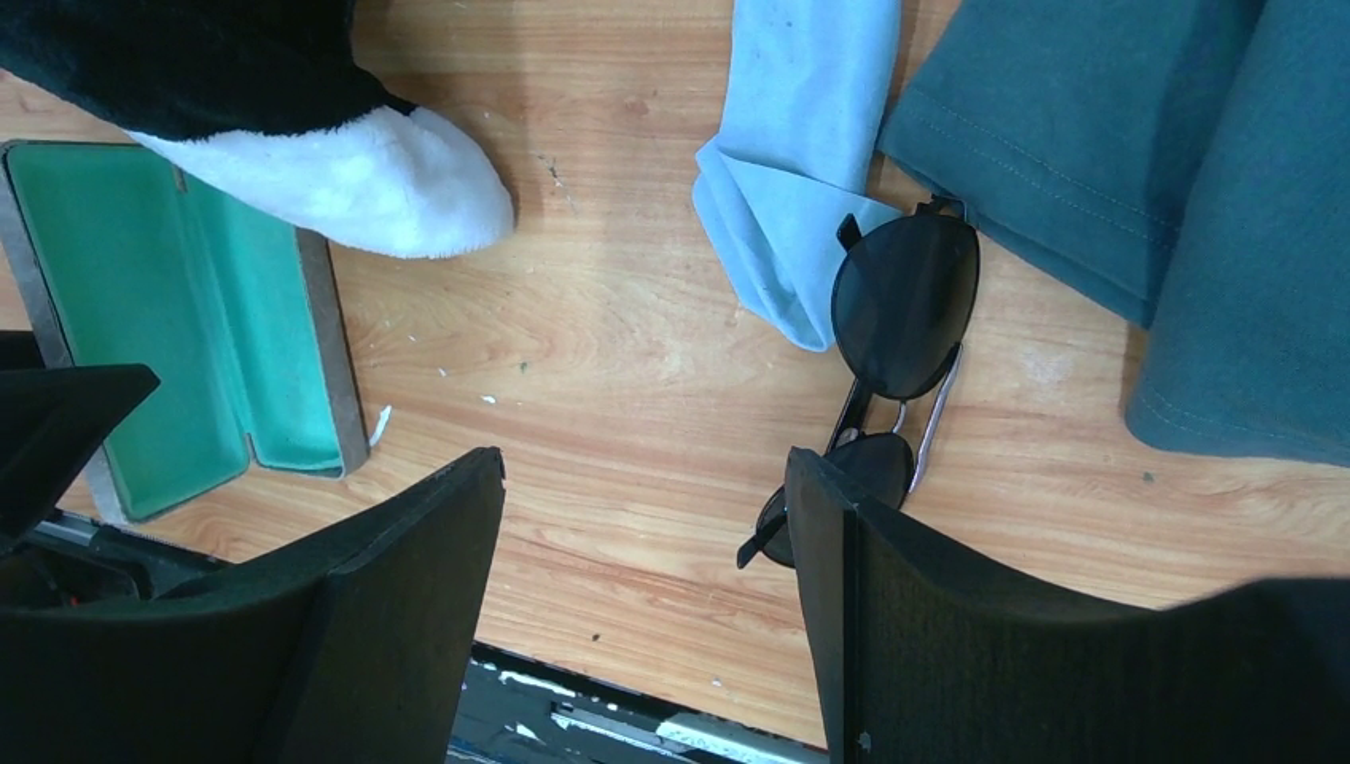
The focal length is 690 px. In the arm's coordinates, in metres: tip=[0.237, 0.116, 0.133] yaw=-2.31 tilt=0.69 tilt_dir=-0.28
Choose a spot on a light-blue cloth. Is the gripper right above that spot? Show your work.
Light-blue cloth: at (780, 183)
Spot straight below the gripper: (763, 355)
Error right in the picture ≈ 0.007 m
Error up in the picture ≈ 0.062 m
Picture right, in the arm's axes = (cos(yaw), sin(yaw)) = (cos(-2.31), sin(-2.31)) = (-0.674, -0.739)
Picture up, in the arm's axes = (-sin(yaw), cos(yaw)) = (0.739, -0.674)
Move = error right × picture right + error up × picture up = 0.007 × (-0.674, -0.739) + 0.062 × (0.739, -0.674) = (0.041, -0.047) m
Target = tip + move = (0.237, 0.116) + (0.041, -0.047) = (0.278, 0.069) m
Length of the move = √(0.041² + (-0.047)²) = 0.062 m
Lined up (within 0.02 m)? 0.062 ≥ 0.02, so no
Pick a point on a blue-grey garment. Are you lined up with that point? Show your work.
Blue-grey garment: at (1127, 126)
Spot straight below the gripper: (763, 355)
Error right in the picture ≈ 0.105 m
Error up in the picture ≈ 0.078 m
Picture right, in the arm's axes = (cos(yaw), sin(yaw)) = (cos(-2.31), sin(-2.31)) = (-0.674, -0.739)
Picture up, in the arm's axes = (-sin(yaw), cos(yaw)) = (0.739, -0.674)
Move = error right × picture right + error up × picture up = 0.105 × (-0.674, -0.739) + 0.078 × (0.739, -0.674) = (-0.013, -0.130) m
Target = tip + move = (0.237, 0.116) + (-0.013, -0.130) = (0.224, -0.014) m
Length of the move = √((-0.013)² + (-0.130)²) = 0.131 m
Lined up (within 0.02 m)? 0.131 ≥ 0.02, so no
